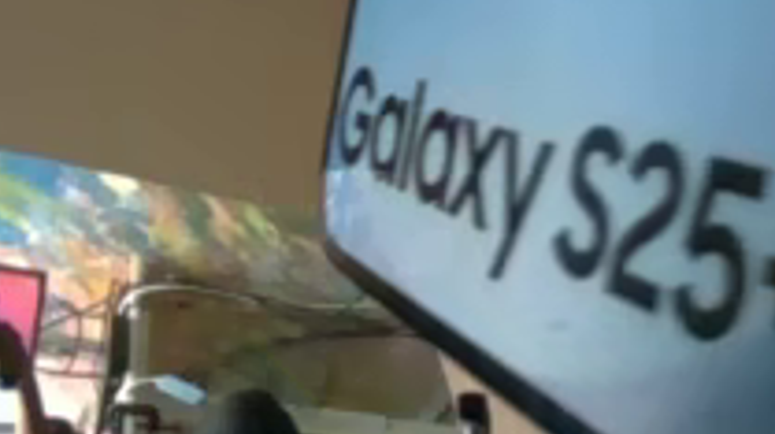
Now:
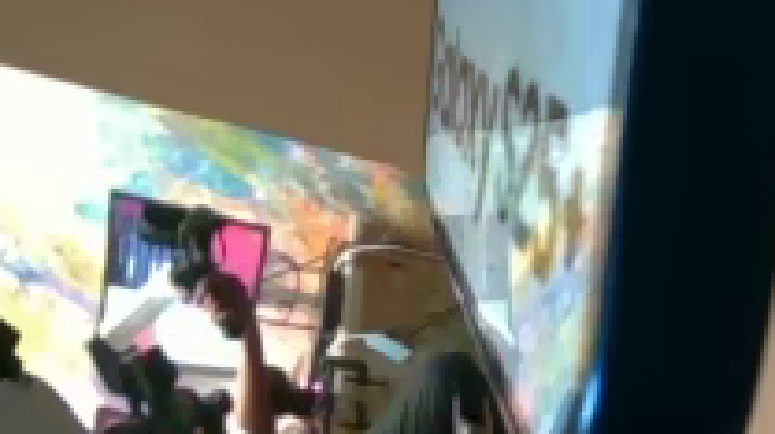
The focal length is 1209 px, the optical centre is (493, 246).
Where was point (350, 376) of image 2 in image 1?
[141, 422]
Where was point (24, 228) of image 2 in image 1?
out of view
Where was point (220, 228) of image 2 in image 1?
out of view
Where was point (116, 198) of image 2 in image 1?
out of view
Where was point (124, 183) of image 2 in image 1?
out of view
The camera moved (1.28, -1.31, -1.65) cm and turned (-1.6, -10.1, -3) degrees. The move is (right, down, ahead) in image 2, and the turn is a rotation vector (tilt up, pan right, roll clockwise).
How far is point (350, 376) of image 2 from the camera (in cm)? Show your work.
Match in image 1: (141, 422)
Lens distortion: small
Without the rotation = (141, 422) rotated by (1.6, 10.1, 3) degrees = (356, 370)
Disparity in x = 356 - 350 = 6 px, too small to triangulate
Depth by eye ≈ 248.2 cm
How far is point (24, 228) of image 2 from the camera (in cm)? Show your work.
Match in image 1: out of view, so can't triangulate
Depth by eye ≈ 287.9 cm
